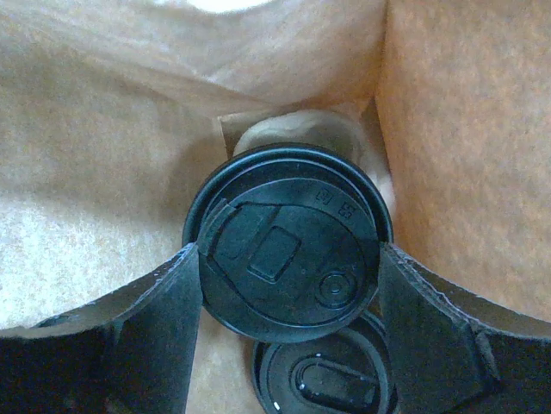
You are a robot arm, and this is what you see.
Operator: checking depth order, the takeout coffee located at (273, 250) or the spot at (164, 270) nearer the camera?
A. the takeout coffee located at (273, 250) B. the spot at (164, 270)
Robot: B. the spot at (164, 270)
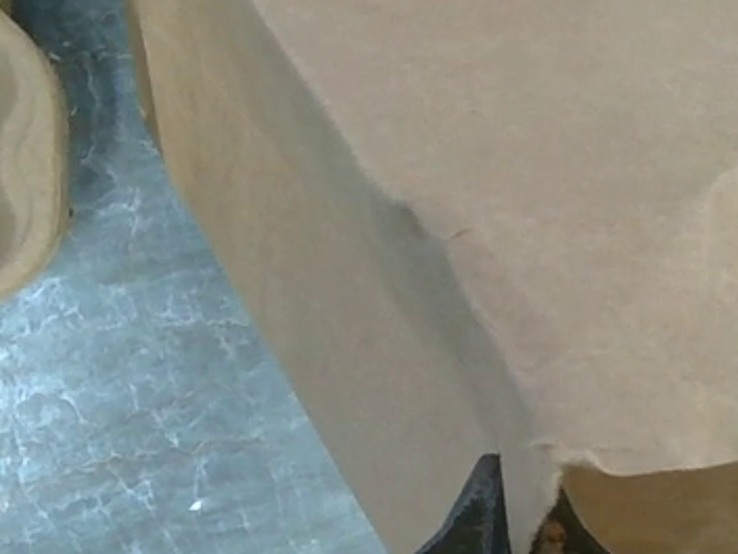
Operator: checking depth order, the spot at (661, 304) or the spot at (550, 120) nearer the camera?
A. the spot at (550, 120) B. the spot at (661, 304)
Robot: B. the spot at (661, 304)
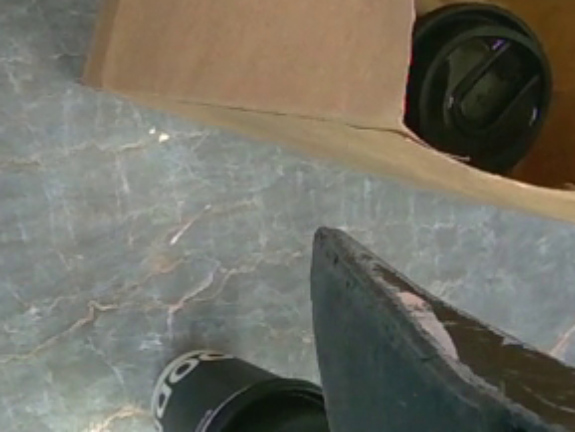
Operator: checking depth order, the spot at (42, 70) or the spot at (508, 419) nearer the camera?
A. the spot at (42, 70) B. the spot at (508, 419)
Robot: B. the spot at (508, 419)
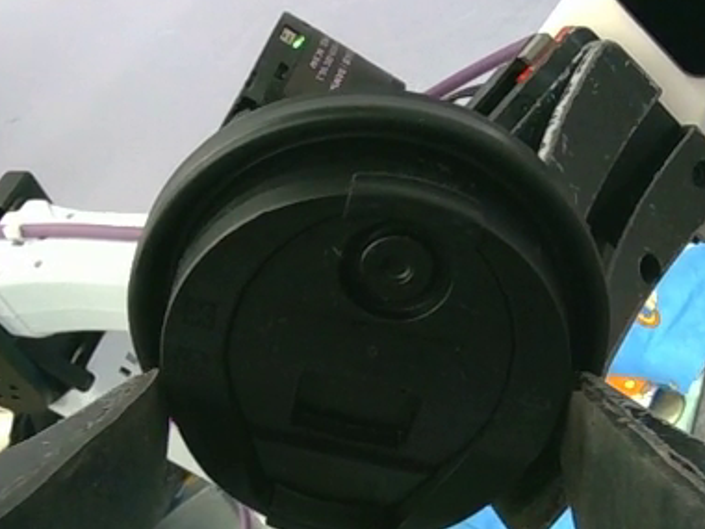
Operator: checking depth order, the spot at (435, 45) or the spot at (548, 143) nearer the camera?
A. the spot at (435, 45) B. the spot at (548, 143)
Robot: B. the spot at (548, 143)
